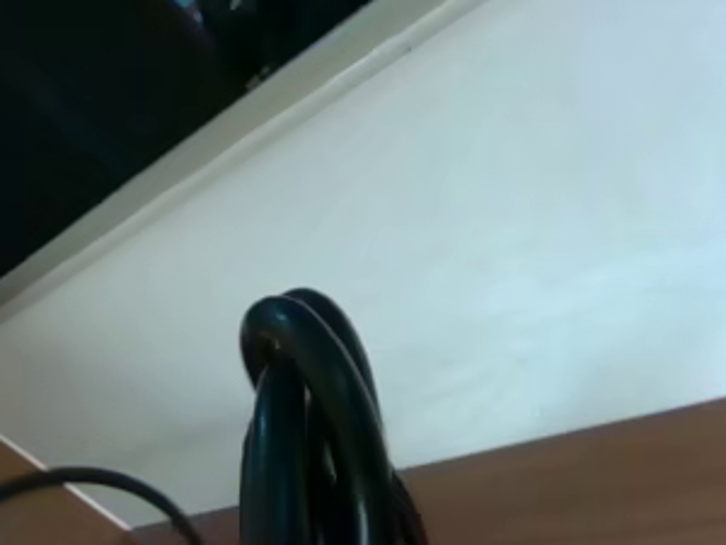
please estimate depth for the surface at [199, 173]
Somewhere near 0.622 meters.
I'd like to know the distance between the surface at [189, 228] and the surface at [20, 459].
I get 0.572 meters.
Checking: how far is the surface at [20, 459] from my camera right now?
Estimated at 1.039 meters.
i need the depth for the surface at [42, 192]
I'd estimate 1.173 meters.
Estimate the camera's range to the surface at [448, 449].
Looks like 0.765 meters.
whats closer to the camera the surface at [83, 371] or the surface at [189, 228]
The surface at [189, 228] is closer to the camera.
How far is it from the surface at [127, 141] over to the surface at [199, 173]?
Roughly 0.773 meters in a straight line.
